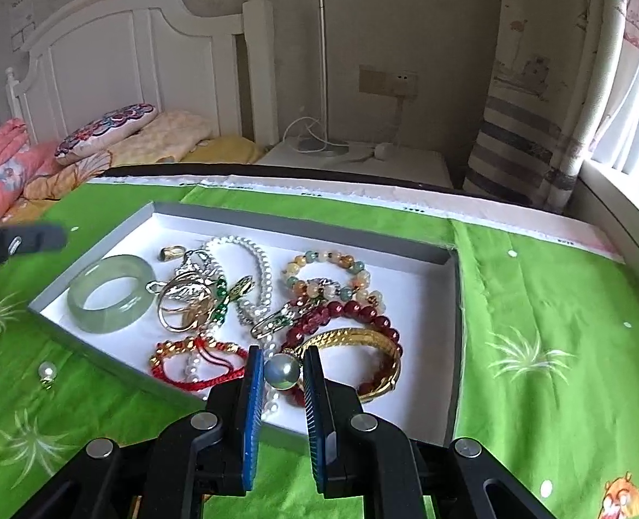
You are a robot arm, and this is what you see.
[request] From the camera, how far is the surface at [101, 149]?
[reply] ~80.6 cm
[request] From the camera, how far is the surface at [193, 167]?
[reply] ~46.9 cm
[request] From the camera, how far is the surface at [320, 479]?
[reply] ~6.5 cm
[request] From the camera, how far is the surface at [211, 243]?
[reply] ~29.1 cm
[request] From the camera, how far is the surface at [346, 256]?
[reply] ~27.6 cm
